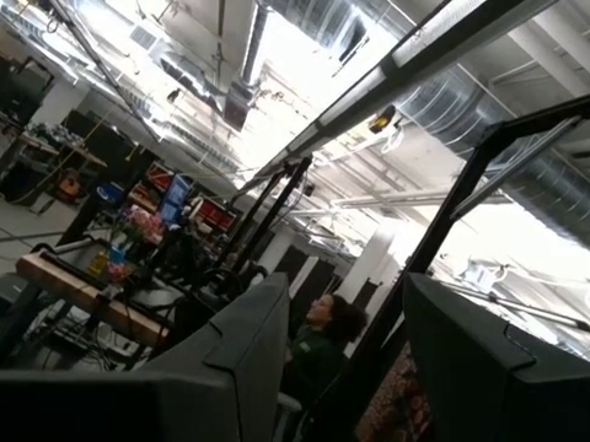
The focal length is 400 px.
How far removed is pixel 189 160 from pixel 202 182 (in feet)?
1.104

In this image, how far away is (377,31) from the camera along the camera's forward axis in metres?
2.203

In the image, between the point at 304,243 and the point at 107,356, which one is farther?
the point at 304,243

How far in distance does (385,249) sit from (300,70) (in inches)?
95.48

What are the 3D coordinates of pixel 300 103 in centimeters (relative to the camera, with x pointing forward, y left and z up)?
(415.2, -6.1, 122.0)

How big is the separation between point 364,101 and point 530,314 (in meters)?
3.575

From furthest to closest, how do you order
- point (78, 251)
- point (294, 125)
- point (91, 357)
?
1. point (294, 125)
2. point (91, 357)
3. point (78, 251)

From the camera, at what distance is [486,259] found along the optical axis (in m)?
4.629

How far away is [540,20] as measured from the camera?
1.780 m

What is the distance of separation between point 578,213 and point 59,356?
337.5 centimetres

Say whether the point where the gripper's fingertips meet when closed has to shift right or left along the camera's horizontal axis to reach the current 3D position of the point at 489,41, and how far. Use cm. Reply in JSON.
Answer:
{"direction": "right", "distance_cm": 59.8}

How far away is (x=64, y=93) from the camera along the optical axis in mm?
5235

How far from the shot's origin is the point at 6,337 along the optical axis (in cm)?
190.2

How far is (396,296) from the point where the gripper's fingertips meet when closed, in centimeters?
75.0

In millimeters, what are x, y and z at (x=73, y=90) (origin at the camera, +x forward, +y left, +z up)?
(5264, 2860, 1692)

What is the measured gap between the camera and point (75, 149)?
5.248m

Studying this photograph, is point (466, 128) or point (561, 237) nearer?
point (466, 128)

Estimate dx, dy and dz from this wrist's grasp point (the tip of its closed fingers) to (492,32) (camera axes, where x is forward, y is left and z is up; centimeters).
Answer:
(105.7, -57.8, 58.8)

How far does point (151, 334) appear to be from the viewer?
167.6 centimetres

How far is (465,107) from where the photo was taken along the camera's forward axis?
7.841 feet

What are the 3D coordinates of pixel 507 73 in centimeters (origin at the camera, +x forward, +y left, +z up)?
(235.7, -129.2, 90.4)

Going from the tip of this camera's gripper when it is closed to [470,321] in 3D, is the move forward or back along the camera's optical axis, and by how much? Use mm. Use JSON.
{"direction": "back", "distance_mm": 35}

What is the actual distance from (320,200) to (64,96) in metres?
3.576

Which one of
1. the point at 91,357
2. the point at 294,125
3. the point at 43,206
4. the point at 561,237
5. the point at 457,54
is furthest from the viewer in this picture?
the point at 43,206

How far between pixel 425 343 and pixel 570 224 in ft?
10.500

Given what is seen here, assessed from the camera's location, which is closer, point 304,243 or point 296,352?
point 296,352

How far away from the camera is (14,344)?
2.013 metres
